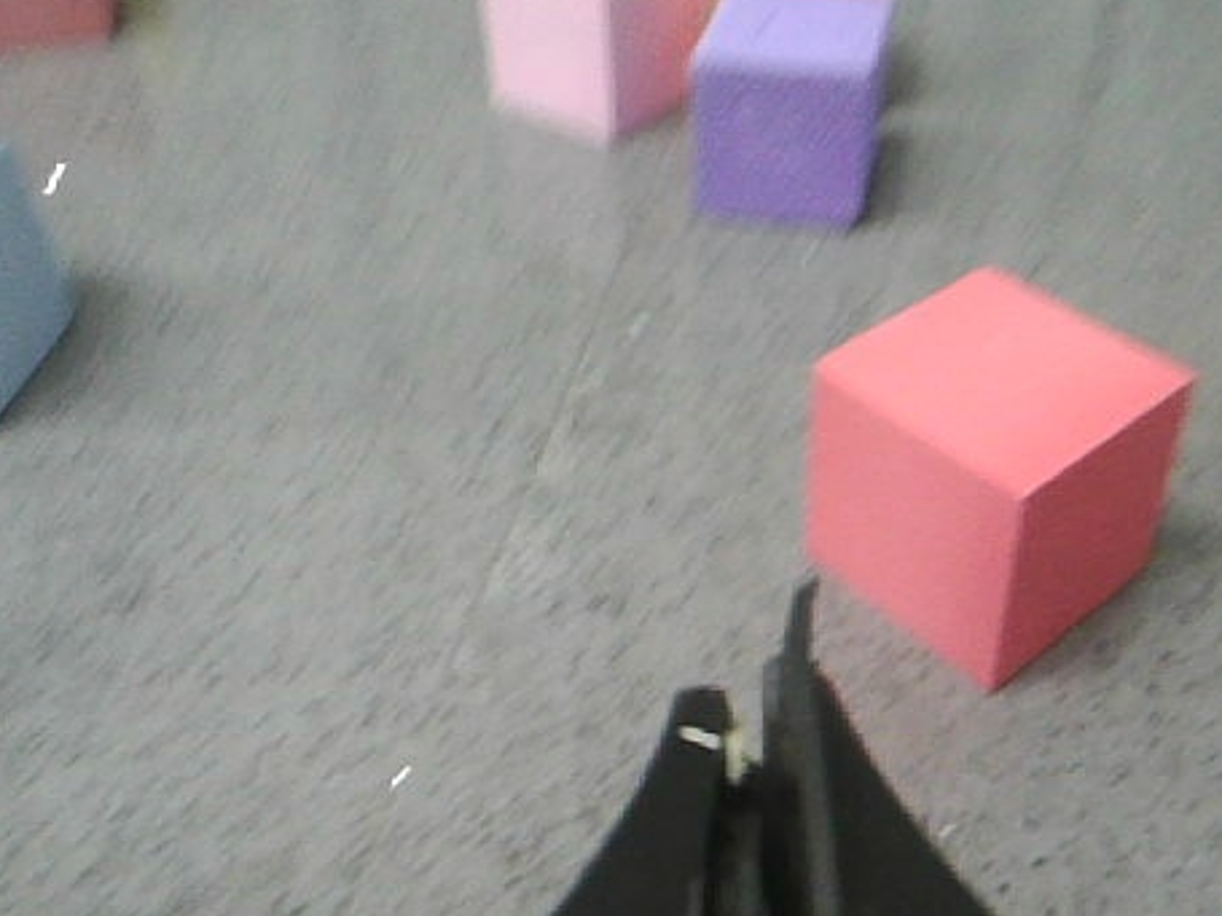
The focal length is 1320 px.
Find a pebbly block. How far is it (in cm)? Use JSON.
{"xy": [790, 57], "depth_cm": 43.1}
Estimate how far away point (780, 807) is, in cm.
9.3
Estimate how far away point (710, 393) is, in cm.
39.0
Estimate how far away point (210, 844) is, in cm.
27.4
